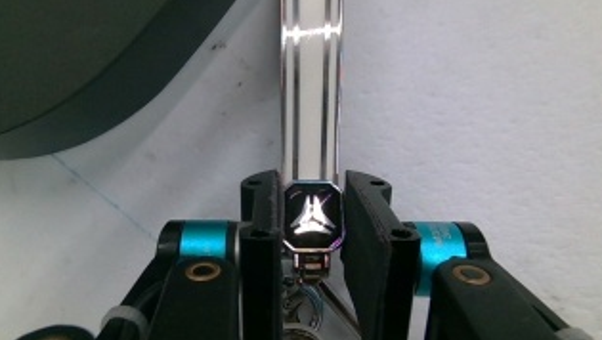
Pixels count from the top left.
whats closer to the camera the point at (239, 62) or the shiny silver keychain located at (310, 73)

the shiny silver keychain located at (310, 73)

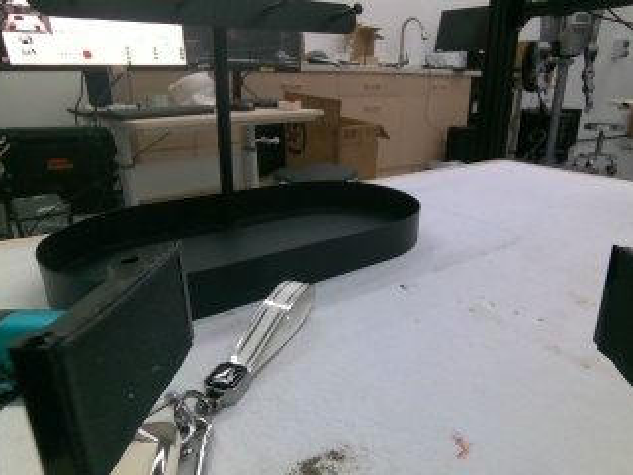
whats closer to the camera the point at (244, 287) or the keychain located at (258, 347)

the keychain located at (258, 347)

